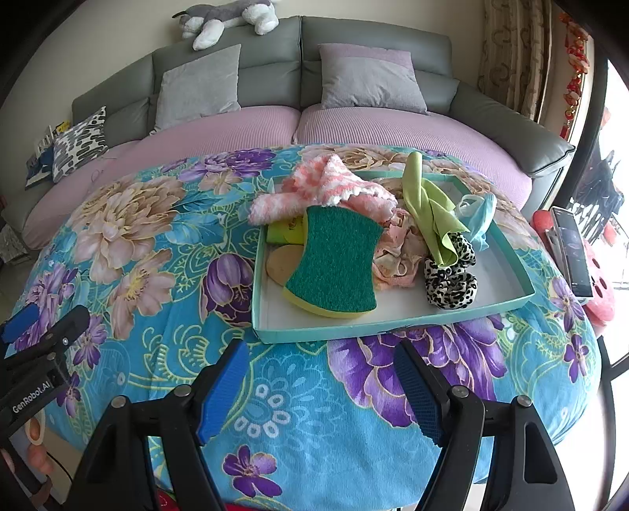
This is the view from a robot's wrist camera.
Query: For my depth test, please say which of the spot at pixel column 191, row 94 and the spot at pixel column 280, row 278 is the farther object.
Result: The spot at pixel column 191, row 94
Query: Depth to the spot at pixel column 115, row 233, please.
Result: 30.8 cm
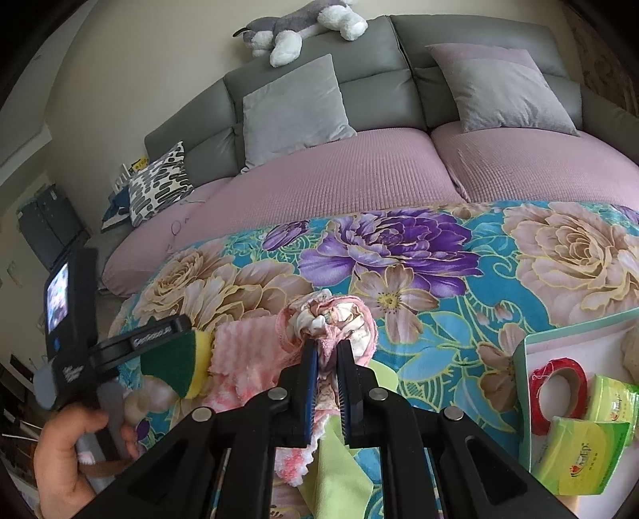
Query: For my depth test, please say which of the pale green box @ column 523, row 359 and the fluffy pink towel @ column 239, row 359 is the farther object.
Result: The fluffy pink towel
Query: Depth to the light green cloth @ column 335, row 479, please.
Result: 11.6 cm
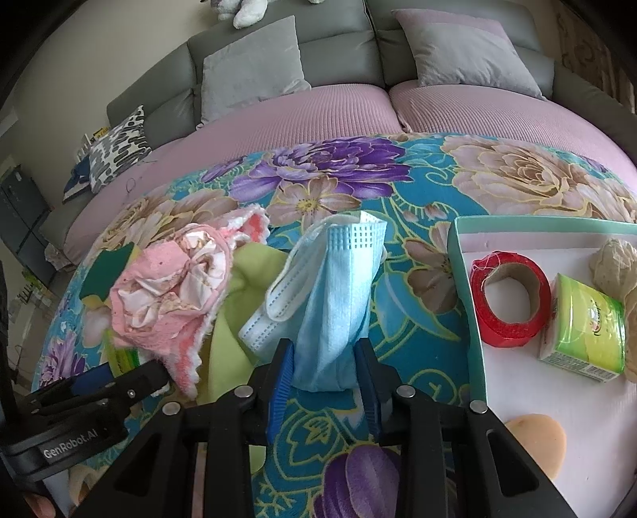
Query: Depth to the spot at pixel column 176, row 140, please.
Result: 81.6 cm
